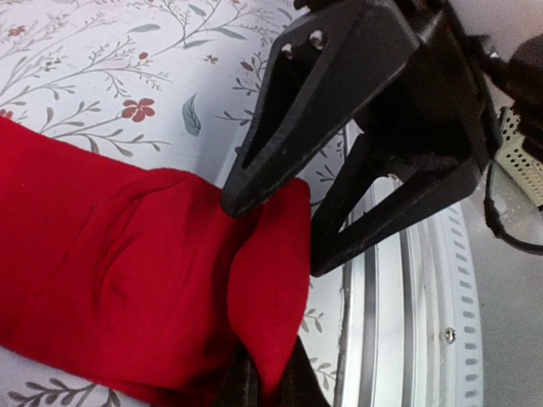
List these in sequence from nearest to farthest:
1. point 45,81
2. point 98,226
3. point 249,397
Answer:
point 249,397, point 98,226, point 45,81

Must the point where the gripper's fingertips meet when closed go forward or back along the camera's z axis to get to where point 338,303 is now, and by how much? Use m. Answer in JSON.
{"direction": "forward", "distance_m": 0.031}

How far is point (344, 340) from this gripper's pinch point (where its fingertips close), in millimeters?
42

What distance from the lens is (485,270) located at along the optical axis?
0.631ft

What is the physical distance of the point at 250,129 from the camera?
0.101 metres

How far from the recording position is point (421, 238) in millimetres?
171

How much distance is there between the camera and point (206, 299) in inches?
3.81

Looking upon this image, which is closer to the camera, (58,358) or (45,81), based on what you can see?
(58,358)

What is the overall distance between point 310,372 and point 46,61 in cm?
19.5

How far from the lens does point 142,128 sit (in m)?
0.127

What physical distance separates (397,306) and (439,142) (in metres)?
0.089

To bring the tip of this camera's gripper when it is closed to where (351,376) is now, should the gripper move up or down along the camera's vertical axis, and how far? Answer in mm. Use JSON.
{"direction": "down", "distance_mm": 27}

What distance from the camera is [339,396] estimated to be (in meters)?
0.102

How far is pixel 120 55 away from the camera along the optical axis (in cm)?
14.3

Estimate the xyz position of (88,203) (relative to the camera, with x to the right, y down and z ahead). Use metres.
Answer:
(-0.067, 0.002, 0.093)

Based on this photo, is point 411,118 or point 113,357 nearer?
point 113,357

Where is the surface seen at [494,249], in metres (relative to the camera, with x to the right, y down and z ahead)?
(0.215, 0.048, 0.216)

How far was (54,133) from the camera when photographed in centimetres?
10.5

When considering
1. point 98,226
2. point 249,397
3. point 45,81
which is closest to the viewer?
point 249,397

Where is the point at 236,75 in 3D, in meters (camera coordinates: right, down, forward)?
(-0.021, -0.081, 0.175)

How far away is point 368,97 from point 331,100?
0.011 m

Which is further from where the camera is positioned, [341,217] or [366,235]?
[341,217]

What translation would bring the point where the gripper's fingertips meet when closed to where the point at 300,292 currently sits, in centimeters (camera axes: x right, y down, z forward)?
(1.0, -2.0, 0.1)

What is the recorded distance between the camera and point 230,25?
0.207 meters

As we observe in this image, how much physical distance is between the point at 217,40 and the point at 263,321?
0.190 m

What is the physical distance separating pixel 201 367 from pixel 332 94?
0.306 ft

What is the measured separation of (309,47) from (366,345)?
13.0cm
